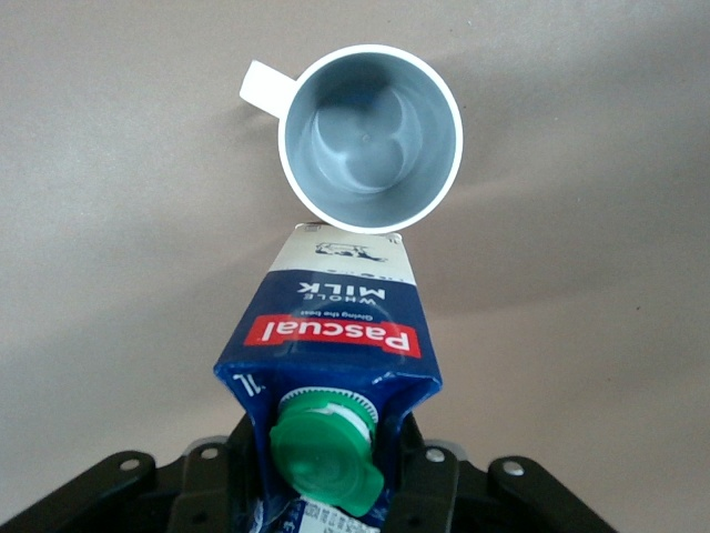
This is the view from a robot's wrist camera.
Any milk in view? -> Yes.
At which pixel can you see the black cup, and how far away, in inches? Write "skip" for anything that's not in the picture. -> skip
distance from pixel 520,96 to the cup at 371,138? Write "skip" for anything that's not in the picture. -> Approx. 3.9 in.
How much distance lies between pixel 153,129 and pixel 183,47, point to point? -> Approx. 2.2 in.
Find the distance between pixel 110,190 and the camera. -> Approx. 11.6 in.
